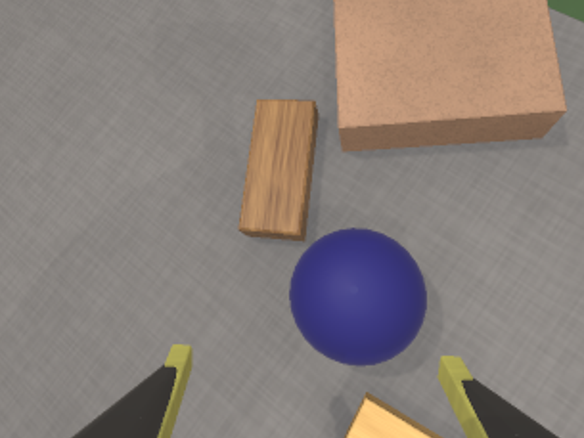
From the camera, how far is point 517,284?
0.729 feet

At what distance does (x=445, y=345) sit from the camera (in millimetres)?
221

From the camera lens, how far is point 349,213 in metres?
0.241

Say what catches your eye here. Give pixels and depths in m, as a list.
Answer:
- ball [359, 297]: 0.176 m
- box [447, 56]: 0.216 m

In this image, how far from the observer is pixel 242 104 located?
0.868ft

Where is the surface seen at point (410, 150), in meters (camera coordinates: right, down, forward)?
(0.060, -0.036, 0.243)

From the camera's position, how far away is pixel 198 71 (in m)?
0.274

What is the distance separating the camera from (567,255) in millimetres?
222

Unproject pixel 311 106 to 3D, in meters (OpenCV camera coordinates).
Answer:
(0.009, -0.057, 0.236)

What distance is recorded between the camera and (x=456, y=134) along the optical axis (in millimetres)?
228

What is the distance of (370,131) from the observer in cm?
22.2
